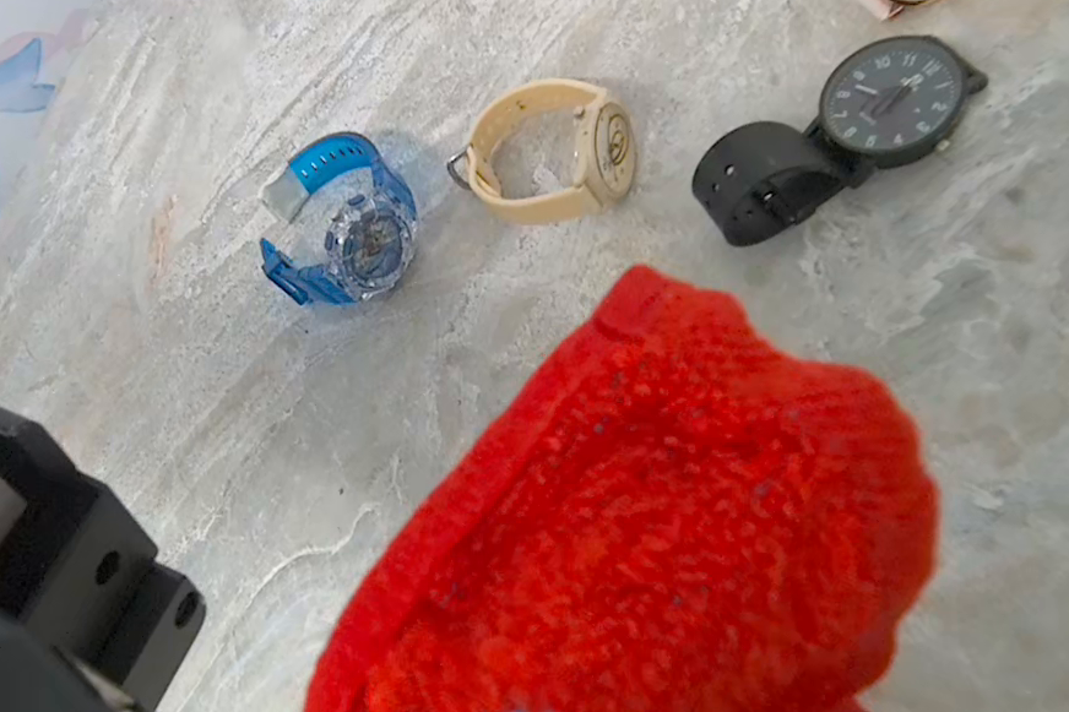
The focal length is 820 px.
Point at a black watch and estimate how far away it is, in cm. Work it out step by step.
Location: (897, 88)
Opposite edges: (711, 218), (961, 58)
Size in the image = √((961 − 711)² + (218 − 58)²) = 297 px
Real size ≈ 8.6 cm
Depth = focal length × real size / size in the image = 820 × 8.6 / 297 = 23.7 cm
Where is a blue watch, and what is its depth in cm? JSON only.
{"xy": [374, 216], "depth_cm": 32.9}
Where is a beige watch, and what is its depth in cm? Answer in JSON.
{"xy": [603, 124], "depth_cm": 28.2}
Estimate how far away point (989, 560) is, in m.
0.212
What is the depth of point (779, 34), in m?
0.287
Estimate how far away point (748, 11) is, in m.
0.296
